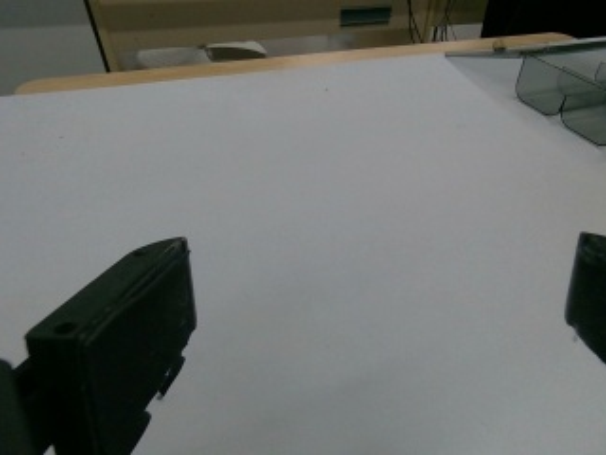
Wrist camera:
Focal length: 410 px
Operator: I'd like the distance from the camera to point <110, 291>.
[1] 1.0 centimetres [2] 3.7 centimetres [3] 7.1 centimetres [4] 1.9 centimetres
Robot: 3
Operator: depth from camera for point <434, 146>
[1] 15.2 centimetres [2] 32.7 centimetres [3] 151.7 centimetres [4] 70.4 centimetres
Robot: 2
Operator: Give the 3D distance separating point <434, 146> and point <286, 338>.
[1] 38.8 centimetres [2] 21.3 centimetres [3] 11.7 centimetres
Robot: 2
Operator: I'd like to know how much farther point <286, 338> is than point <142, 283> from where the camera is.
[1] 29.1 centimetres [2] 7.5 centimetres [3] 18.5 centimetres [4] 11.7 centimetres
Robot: 4
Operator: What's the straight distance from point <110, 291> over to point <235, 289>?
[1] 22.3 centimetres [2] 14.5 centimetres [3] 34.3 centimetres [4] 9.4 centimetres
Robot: 2
